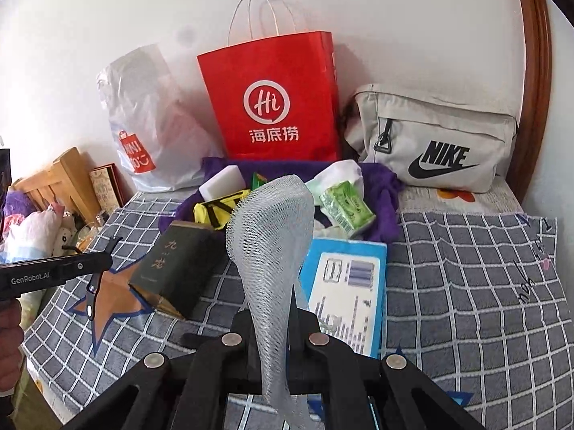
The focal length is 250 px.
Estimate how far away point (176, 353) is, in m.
0.261
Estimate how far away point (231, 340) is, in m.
0.080
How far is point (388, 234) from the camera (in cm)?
29.9
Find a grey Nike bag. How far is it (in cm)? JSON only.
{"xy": [434, 142], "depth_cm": 34.4}
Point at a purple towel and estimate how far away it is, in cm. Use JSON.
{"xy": [382, 186], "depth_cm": 36.9}
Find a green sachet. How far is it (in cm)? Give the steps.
Location: (347, 209)
Edges: (330, 187), (362, 230)
Apparent size = sqrt((362 - 330)**2 + (230 - 187)**2) = 54 px
Real size ~ 7.4 cm
Depth = focal length * real size / apparent size = 250 * 7.4 / 54 = 34.3 cm
